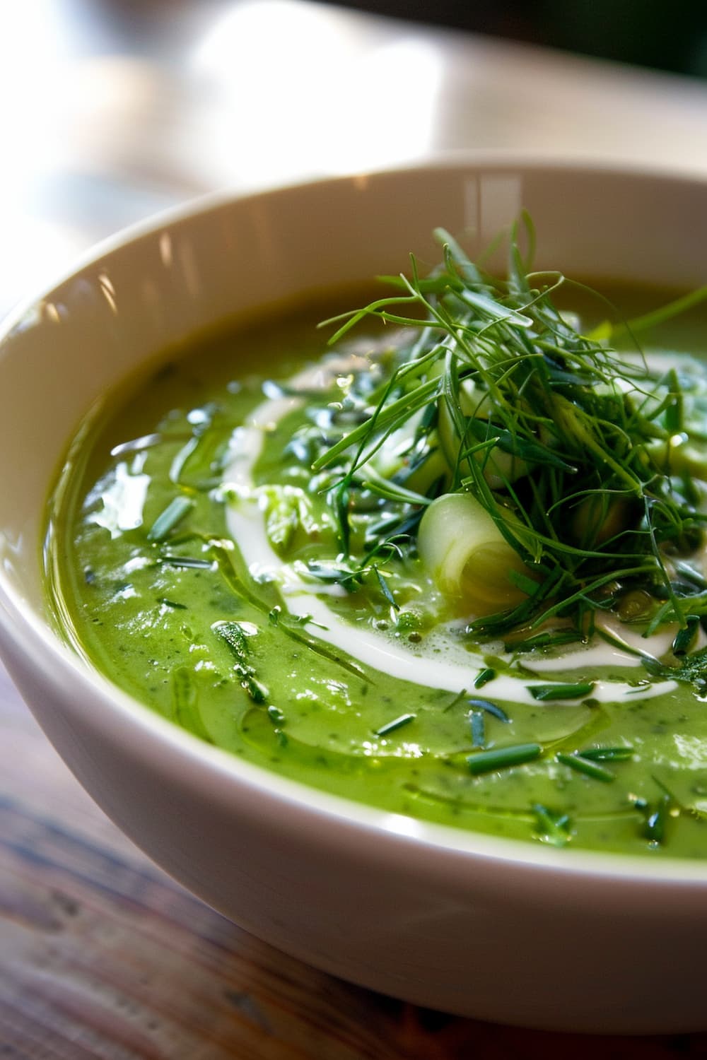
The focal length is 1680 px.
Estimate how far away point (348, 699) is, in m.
0.281
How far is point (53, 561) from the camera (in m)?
0.311
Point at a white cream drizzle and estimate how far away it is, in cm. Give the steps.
Position in the image: (365, 639)
Opposite edges: (226, 477), (652, 697)
Size in the image = sqrt((652 - 226)^2 + (697 - 477)^2) = 479 px
Actual size: about 8.4 cm
Depth = focal length * actual size / size in the image = 1680 * 8.4 / 479 = 29.5 cm
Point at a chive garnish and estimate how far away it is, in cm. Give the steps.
Position in the image: (242, 658)
Opposite edges: (225, 621), (261, 702)
Size in the image = sqrt((261 - 225)^2 + (702 - 621)^2) = 89 px
Actual size: about 1.5 cm
Depth = focal length * actual size / size in the image = 1680 * 1.5 / 89 = 28.3 cm
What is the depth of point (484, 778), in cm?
26.4
